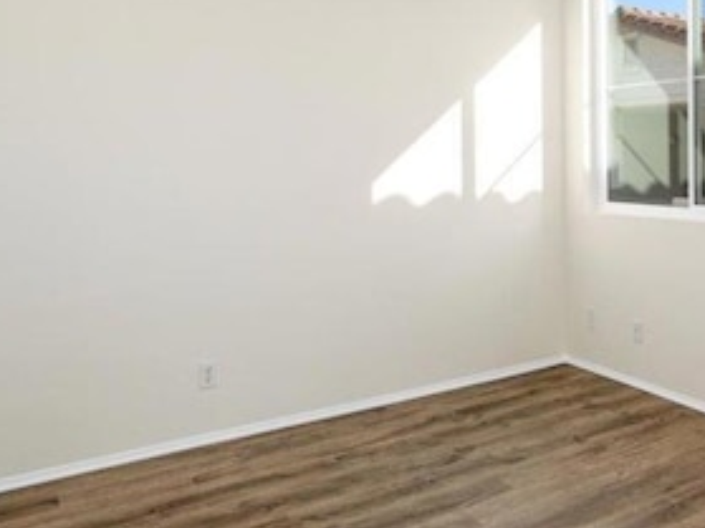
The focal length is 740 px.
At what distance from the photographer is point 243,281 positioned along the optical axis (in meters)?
3.56

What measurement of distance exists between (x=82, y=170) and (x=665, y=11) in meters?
2.88

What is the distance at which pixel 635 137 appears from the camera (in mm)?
3898

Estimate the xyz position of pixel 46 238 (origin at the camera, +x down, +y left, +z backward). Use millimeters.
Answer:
(-125, 1140, -3217)

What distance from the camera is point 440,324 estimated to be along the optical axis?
4.02m

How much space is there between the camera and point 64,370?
131 inches

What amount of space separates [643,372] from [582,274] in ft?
2.19

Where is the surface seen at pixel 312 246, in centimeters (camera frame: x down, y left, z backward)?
(-10, 16, -367)

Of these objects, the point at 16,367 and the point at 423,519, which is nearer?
the point at 423,519

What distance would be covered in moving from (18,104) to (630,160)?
2928 mm

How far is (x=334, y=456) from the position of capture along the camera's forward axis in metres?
3.34

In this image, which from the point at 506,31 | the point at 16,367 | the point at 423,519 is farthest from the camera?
the point at 506,31

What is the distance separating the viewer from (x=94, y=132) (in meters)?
3.22

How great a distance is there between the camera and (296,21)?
3.48 metres

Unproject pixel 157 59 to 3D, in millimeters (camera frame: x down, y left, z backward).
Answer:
(-873, 789, -3270)

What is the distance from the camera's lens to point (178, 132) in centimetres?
334

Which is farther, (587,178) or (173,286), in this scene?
(587,178)

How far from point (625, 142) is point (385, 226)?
4.79 feet

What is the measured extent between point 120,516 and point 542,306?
2372 mm

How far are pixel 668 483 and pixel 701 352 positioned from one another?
92 cm

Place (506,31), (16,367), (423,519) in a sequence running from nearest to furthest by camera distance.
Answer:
1. (423,519)
2. (16,367)
3. (506,31)

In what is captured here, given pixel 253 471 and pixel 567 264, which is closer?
pixel 253 471

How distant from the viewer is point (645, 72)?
378cm
